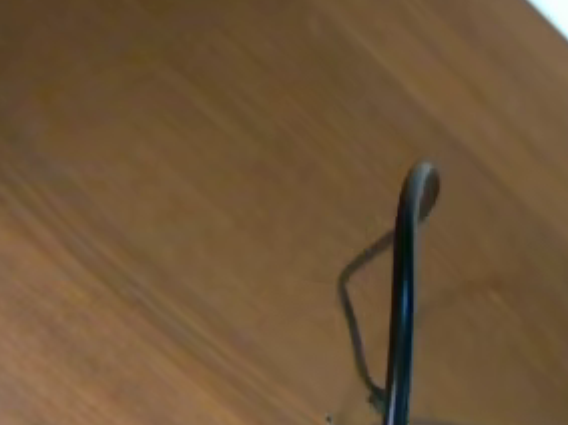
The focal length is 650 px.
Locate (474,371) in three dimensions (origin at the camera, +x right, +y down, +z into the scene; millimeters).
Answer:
(149, 125, 488)

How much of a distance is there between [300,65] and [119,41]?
0.430ft

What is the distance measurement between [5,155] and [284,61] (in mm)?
206

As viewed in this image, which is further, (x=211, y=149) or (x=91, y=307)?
(x=211, y=149)

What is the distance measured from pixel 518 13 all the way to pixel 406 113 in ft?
0.490

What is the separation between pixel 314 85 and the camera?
0.520 metres

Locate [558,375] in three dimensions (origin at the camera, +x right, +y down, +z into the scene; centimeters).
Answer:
(22.3, 13.3, 49.6)

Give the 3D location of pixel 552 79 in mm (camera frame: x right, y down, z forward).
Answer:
(237, -119, 554)

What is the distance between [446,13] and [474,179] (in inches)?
5.77

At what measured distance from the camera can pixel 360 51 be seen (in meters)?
0.532

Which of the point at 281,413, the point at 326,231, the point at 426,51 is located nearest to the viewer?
the point at 281,413

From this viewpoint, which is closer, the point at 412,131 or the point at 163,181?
the point at 163,181

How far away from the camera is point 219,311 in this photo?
474 millimetres

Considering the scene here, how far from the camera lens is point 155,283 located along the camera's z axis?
1.549 ft

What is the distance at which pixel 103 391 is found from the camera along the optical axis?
1.485ft

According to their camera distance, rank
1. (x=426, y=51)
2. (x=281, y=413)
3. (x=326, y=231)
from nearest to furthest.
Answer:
1. (x=281, y=413)
2. (x=326, y=231)
3. (x=426, y=51)

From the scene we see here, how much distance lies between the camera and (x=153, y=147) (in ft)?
1.617

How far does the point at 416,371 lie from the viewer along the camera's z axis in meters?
0.482

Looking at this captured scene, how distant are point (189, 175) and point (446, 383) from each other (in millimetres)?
247

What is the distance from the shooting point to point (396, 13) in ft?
1.787

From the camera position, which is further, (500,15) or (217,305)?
(500,15)

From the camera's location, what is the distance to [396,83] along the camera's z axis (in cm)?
53.1

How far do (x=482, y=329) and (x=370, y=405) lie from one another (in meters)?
0.109
